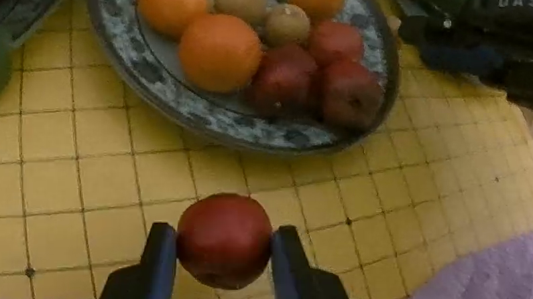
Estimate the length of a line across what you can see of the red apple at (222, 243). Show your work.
True size ≈ 3.0 cm
Edge pixels: (219, 288), (227, 193)
Size in the image = √((227 − 219)² + (288 − 193)²) = 95 px
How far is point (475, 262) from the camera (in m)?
0.193
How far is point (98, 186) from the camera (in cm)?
16.1
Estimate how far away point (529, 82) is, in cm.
19.3
